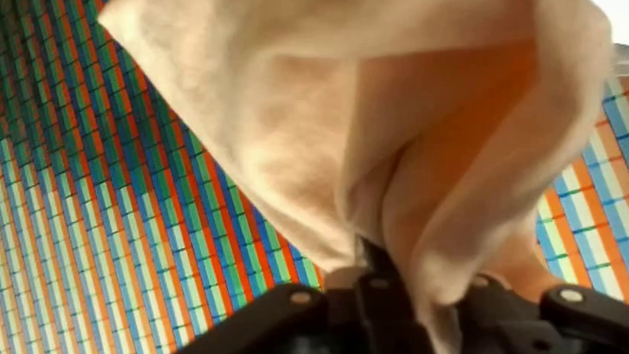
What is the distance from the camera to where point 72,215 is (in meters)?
0.994

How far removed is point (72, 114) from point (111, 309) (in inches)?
14.03

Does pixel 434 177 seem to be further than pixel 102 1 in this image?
No

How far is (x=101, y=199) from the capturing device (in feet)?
3.174

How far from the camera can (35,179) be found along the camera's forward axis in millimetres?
1032

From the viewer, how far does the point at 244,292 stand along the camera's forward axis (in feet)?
2.795

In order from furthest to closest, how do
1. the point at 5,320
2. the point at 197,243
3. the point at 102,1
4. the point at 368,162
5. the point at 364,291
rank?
the point at 5,320, the point at 102,1, the point at 197,243, the point at 368,162, the point at 364,291

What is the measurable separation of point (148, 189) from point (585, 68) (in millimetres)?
875

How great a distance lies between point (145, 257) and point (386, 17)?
34.27 inches

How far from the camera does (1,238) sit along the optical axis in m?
1.065

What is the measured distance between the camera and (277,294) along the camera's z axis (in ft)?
0.401

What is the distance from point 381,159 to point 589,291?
5.6 cm

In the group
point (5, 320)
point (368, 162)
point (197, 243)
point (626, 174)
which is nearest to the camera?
point (368, 162)

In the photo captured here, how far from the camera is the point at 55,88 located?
1018mm

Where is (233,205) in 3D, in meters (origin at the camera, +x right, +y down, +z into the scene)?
(-0.126, 0.045, 0.861)

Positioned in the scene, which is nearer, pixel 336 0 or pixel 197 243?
pixel 336 0

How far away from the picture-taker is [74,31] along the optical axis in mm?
1002

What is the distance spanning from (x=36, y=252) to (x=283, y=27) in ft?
3.422

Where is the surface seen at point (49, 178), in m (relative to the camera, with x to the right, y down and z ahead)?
(-0.490, 0.002, 1.018)

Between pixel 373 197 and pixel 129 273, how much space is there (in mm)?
873

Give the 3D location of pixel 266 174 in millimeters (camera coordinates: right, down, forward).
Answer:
(-14, -1, 156)

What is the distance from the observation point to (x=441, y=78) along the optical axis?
0.135m

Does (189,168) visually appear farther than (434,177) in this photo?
Yes
